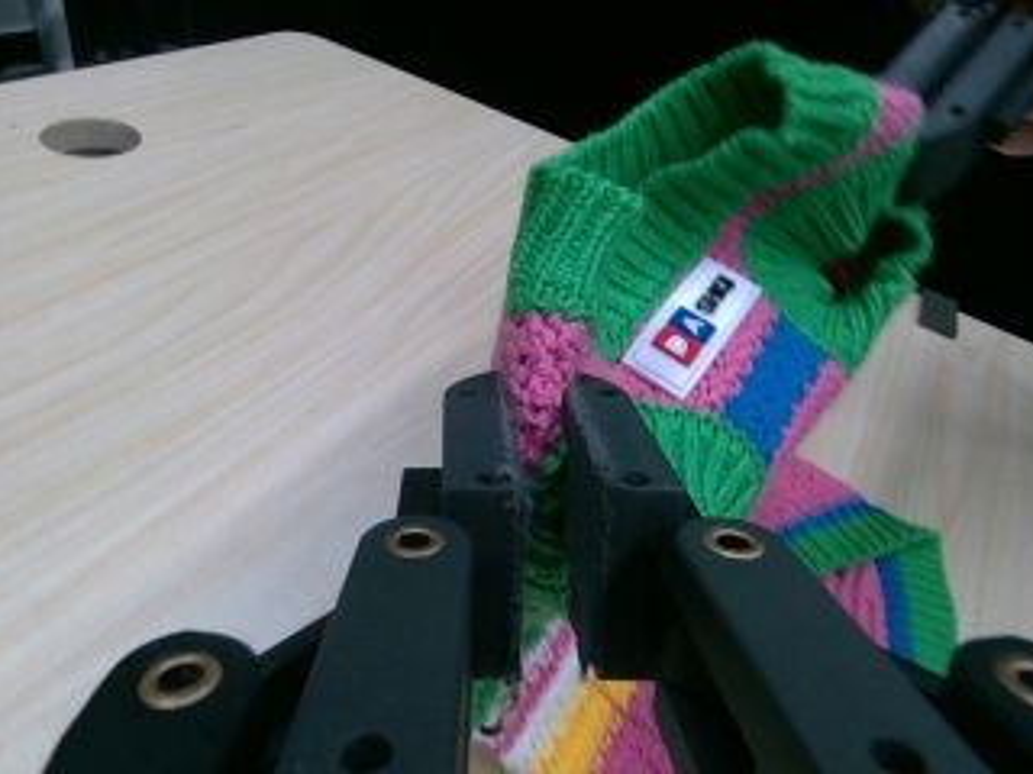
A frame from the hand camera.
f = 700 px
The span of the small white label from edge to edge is 1.3 cm.
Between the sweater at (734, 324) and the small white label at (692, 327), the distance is 1.0 cm.
